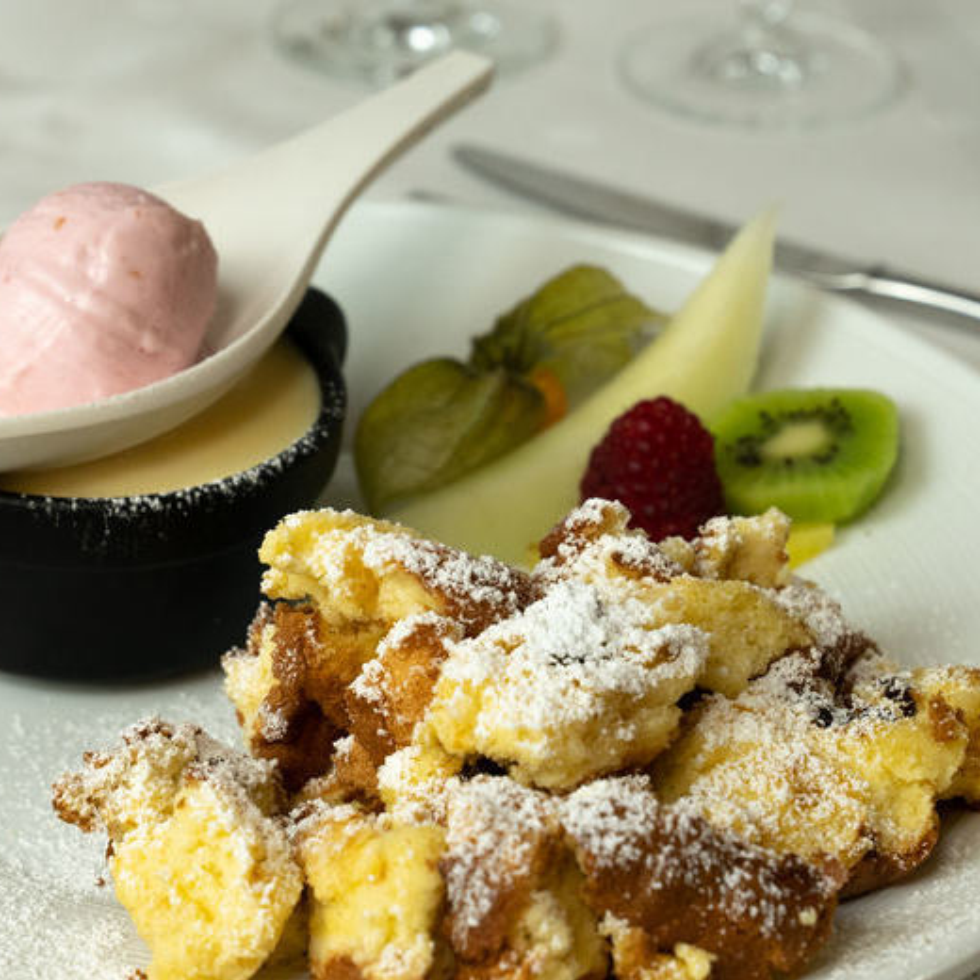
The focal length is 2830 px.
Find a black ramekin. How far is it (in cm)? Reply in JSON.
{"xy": [93, 551], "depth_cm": 53.6}
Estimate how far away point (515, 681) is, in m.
0.453
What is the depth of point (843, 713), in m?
0.481
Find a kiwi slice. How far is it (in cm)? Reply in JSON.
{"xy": [807, 451], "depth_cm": 60.4}
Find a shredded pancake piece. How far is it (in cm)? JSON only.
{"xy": [189, 856], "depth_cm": 45.6}
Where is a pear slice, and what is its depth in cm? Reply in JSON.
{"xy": [562, 451], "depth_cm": 61.9}
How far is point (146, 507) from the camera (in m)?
0.535
